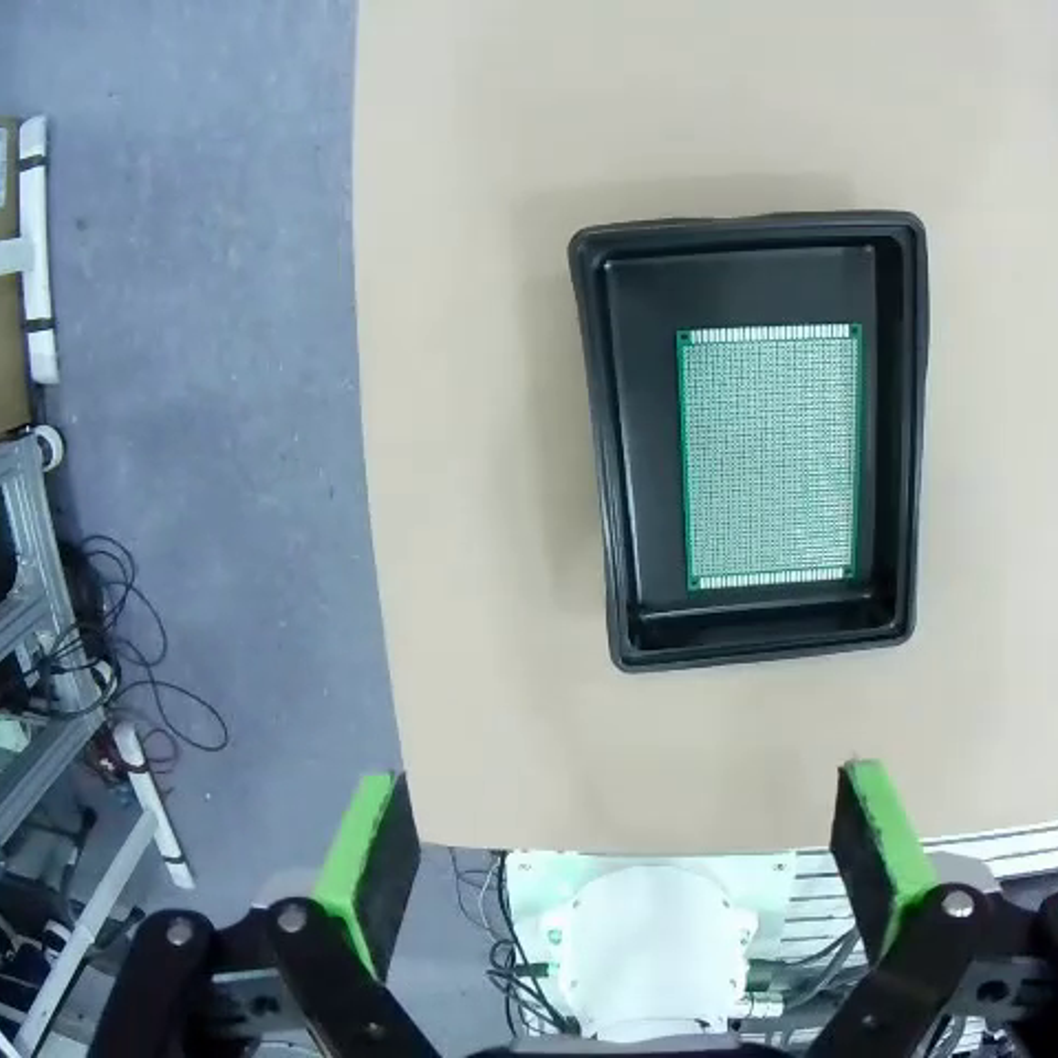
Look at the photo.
How far do you reckon the tray seen at [605, 441] is from the BCB seen at [770, 455]? -> 8.1 cm.
How wide is the tray, so I know how far to open the claw? -> 13.5 cm.
Please work out how wide the BCB is. -> 8.1 cm.
